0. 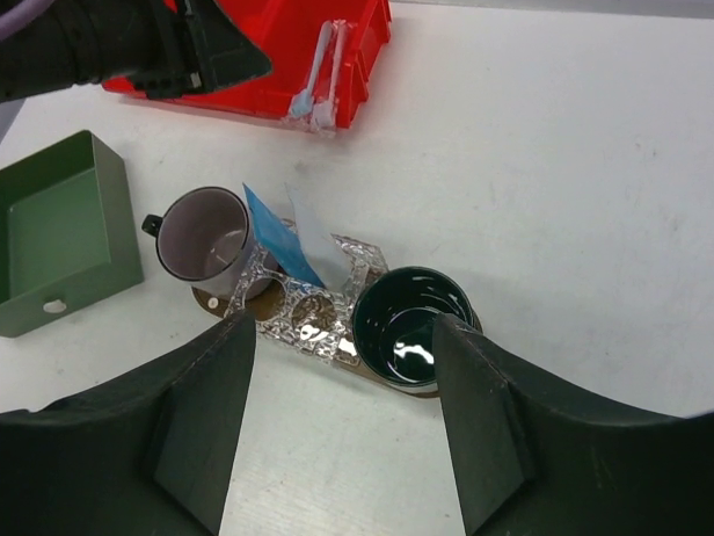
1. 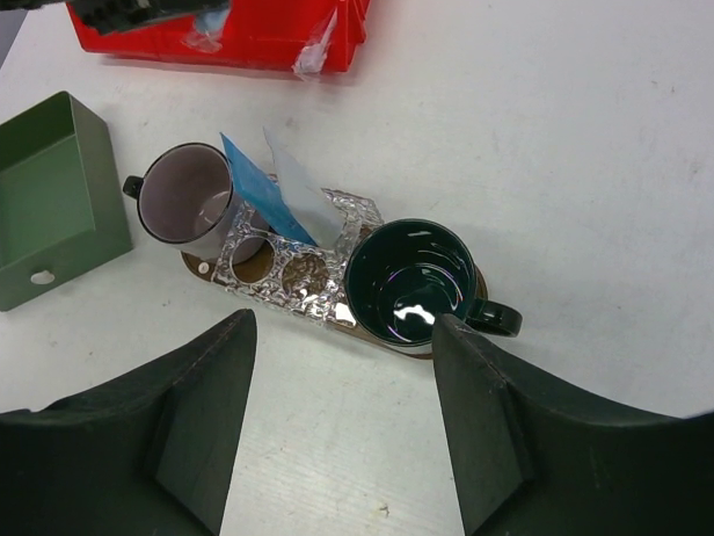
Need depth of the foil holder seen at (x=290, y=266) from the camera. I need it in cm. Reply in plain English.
Looks like 33.6 centimeters.
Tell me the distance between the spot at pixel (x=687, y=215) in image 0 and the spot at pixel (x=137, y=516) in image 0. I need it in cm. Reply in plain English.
Estimated: 49.8 centimeters.
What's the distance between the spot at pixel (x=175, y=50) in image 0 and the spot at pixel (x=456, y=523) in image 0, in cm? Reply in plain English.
Straight line: 42.3 centimeters.
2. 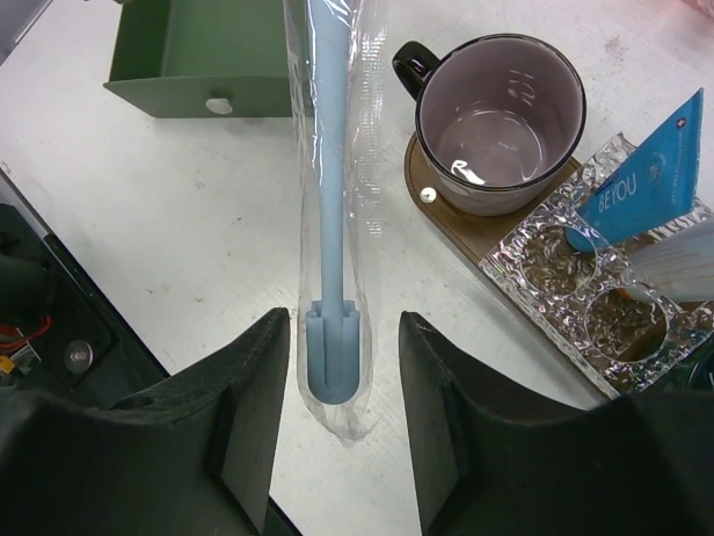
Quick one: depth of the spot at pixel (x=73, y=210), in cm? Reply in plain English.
I'd say 44.3 centimeters.
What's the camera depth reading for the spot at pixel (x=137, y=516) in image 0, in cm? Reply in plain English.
The spot at pixel (x=137, y=516) in image 0 sits about 7.0 centimeters away.
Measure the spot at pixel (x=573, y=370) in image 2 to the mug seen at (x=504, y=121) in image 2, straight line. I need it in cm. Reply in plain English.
Approximately 18.4 centimeters.
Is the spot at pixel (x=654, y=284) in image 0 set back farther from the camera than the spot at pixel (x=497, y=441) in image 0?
yep
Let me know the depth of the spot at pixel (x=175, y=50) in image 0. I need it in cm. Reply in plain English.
Its depth is about 30.6 centimeters.
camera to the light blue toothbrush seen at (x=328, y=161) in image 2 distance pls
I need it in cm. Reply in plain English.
Roughly 11.9 centimeters from the viewpoint.
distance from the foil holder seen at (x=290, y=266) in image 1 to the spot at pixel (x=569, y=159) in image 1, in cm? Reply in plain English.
Around 27.4 centimeters, point to point.
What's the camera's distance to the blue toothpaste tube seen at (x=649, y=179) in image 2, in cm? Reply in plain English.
Roughly 18.8 centimeters.
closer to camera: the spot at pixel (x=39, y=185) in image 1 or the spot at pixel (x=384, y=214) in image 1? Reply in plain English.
Should be the spot at pixel (x=384, y=214) in image 1.
